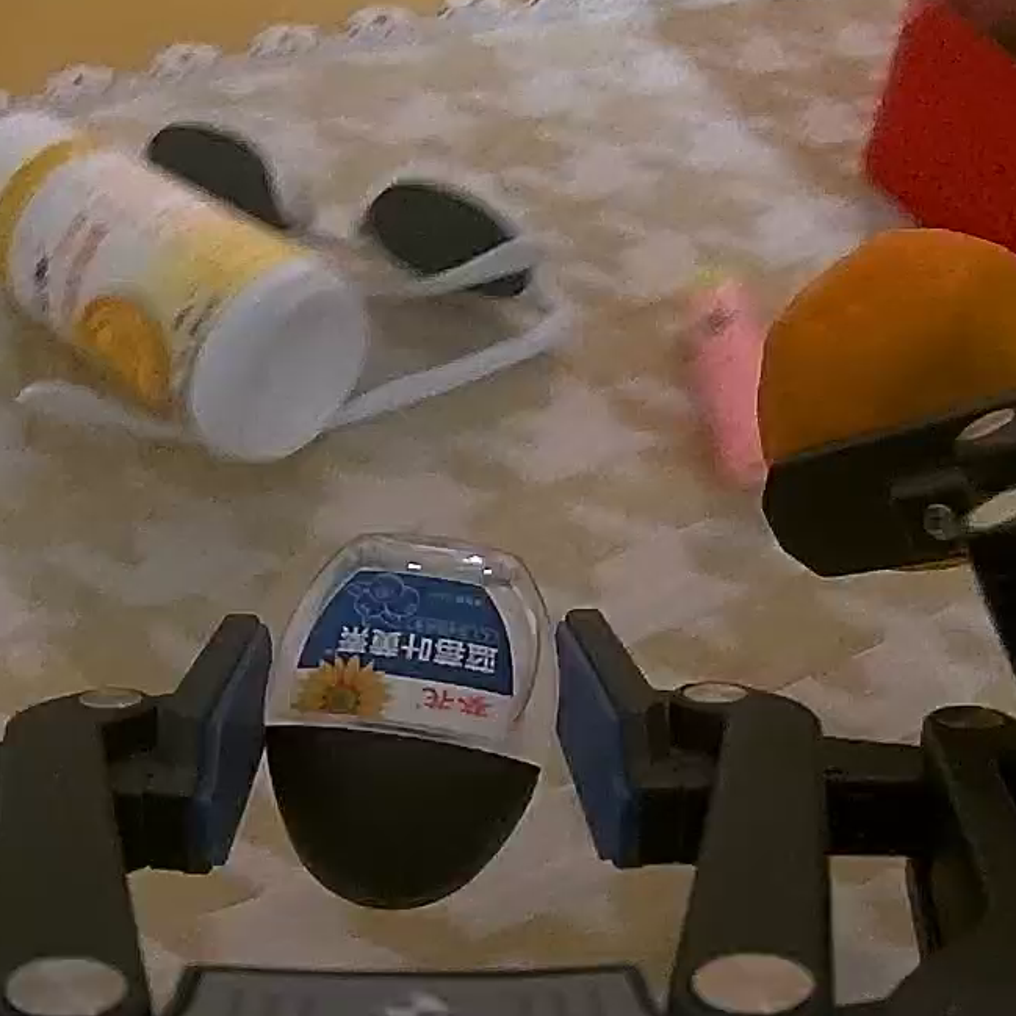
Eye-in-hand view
Which way along the image's horizontal axis does the blue label need to go to meet the box at 974,141? Choose left or right.
A) left B) right
Answer: B) right
The blue label is where the box at 974,141 needs to go. Does it have to move closer to the camera or farther from the camera?
A) farther B) closer
Answer: B) closer
quick one: in the image, would the blue label go down or up to get to the box at 974,141?
A) up B) down
Answer: A) up
